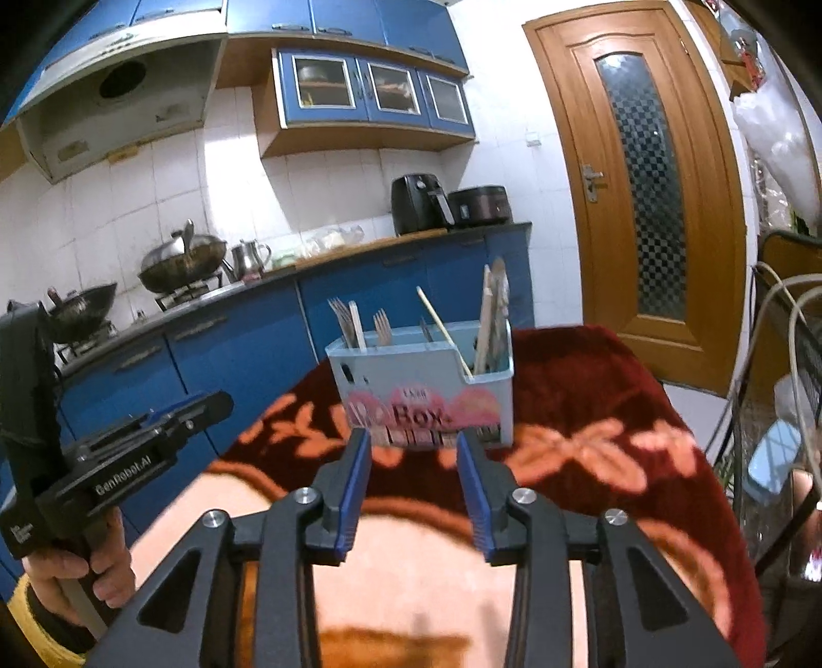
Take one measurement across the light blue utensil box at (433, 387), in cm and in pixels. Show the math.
Actual size ≈ 18.2 cm
Edge pixels: (339, 394), (512, 382)
Size in the image = √((512 - 339)² + (394 - 382)²) = 173 px
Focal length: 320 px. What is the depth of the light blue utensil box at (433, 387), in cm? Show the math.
Distance = focal length × actual size / size in the image = 320 × 18.2 / 173 = 33.7 cm
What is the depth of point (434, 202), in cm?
125.8
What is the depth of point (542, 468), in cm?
25.8
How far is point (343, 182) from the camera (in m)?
1.321
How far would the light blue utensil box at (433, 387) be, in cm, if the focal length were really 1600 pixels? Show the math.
Distance = focal length × actual size / size in the image = 1600 × 18.2 / 173 = 168.3 cm
